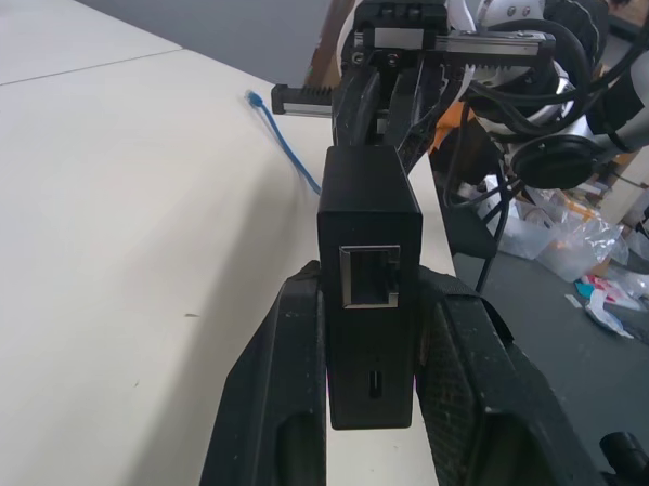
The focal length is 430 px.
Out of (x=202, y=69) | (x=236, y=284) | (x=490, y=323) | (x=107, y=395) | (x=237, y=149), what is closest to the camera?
(x=490, y=323)

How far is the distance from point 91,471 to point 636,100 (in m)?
0.385

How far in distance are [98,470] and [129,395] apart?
1.19 inches

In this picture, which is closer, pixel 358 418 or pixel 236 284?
pixel 358 418

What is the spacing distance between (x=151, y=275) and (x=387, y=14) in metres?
0.169

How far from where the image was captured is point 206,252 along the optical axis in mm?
259

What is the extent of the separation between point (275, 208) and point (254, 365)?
0.884 feet

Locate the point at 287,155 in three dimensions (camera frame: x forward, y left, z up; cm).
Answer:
(41.4, 3.5, 8.5)

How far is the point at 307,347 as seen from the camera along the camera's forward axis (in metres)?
0.067

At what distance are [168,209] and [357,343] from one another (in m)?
0.225

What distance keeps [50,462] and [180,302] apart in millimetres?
90

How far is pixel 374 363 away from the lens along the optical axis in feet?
0.286

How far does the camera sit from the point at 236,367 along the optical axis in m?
0.067

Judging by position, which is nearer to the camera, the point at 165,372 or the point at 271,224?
the point at 165,372

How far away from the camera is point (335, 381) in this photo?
9.1cm

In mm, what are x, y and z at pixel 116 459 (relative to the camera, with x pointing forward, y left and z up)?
(148, 72, -76)

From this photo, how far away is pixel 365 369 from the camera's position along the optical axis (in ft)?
0.290

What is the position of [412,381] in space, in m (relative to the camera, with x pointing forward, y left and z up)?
(0.087, -0.018, -0.028)

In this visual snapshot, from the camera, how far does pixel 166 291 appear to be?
0.221m

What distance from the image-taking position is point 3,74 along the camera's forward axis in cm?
34.0

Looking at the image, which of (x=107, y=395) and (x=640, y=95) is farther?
(x=640, y=95)

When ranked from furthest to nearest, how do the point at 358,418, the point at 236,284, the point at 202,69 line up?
the point at 202,69 → the point at 236,284 → the point at 358,418

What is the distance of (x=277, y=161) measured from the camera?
1.302 ft
